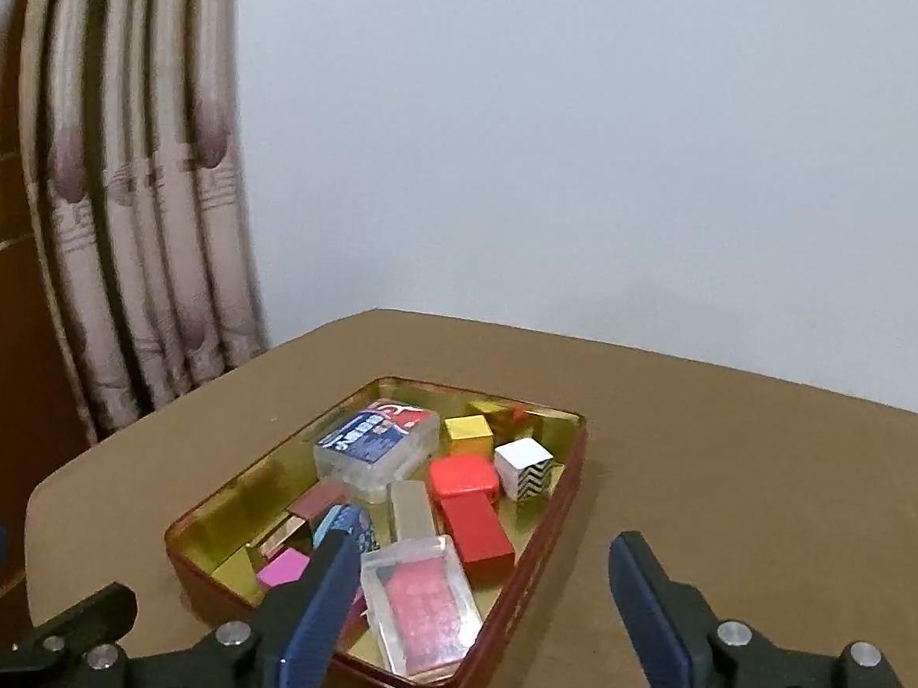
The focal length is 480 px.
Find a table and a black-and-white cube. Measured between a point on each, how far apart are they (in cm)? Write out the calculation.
Table: pixel (804, 508), depth ≈ 31.4 cm
Black-and-white cube: pixel (525, 468), depth ≈ 32.4 cm
Offset across the image ≈ 23.1 cm
Depth offset = 32.4 - 31.4 = 1.0 cm
Total distance = √(offset across the image² + depth offset²) = √(23.1² + 1.0²) = 23.1 cm
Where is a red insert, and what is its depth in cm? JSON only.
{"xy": [422, 602], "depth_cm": 22.7}
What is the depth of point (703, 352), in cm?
57.5
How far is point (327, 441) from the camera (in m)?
0.338
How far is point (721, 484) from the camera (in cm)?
34.9
